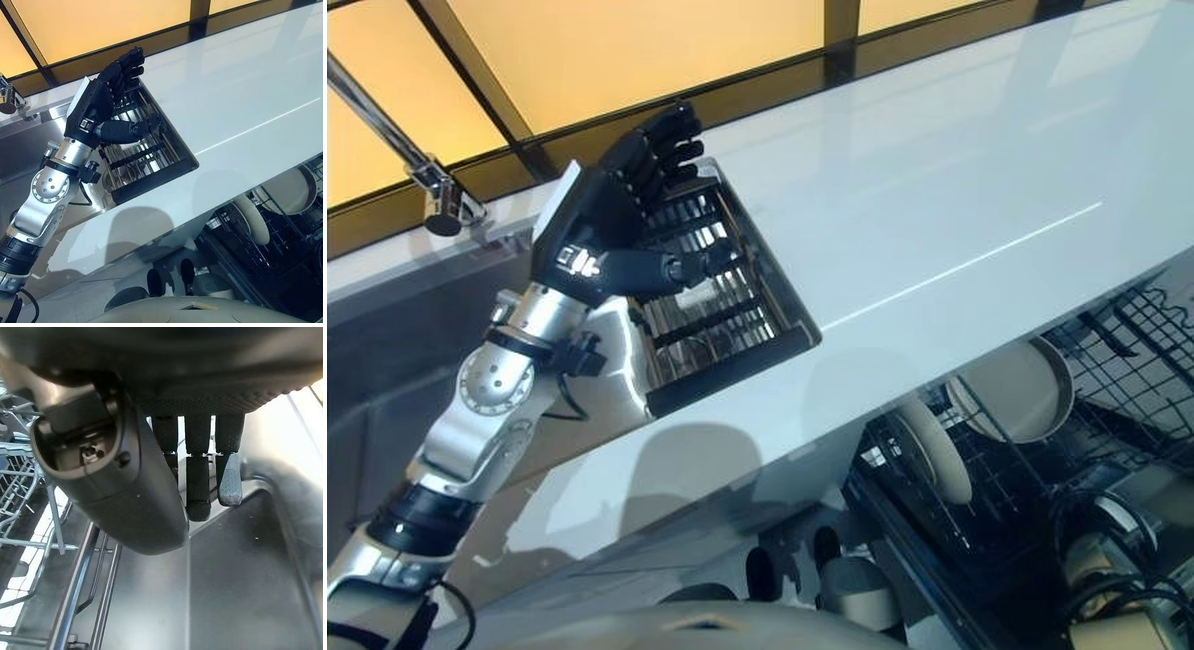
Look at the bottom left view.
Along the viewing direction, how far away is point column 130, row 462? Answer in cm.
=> 5.2 centimeters or so.
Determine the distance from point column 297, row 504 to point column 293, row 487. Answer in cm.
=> They're about 1.3 centimeters apart.
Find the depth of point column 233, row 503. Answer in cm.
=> 11.3 centimeters, roughly.
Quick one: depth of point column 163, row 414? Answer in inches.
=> Around 2.8 inches.
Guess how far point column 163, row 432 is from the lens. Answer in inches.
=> Roughly 4.4 inches.
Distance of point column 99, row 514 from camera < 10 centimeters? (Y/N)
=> Y
